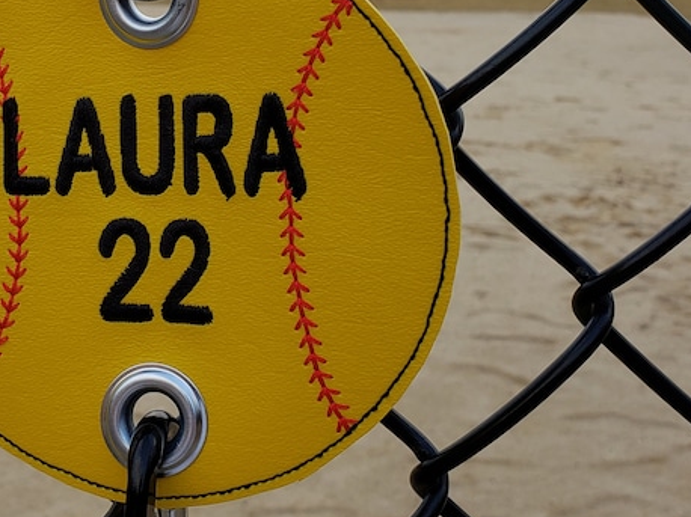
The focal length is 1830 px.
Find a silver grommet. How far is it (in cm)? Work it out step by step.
Location: (153, 400)
Edge pixels: (109, 385), (201, 442)
Apparent span = √((201 - 109)² + (442 - 385)²) = 108 px
Real span ≈ 2.1 cm
Depth = focal length × real span / apparent span = 1830 × 2.1 / 108 = 35.6 cm
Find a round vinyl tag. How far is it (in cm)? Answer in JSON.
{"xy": [171, 207], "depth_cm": 35.5}
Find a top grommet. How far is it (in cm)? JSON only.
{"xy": [174, 2], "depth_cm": 34.3}
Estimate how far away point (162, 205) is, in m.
0.355
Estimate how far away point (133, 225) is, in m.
0.356
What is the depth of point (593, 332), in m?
0.421
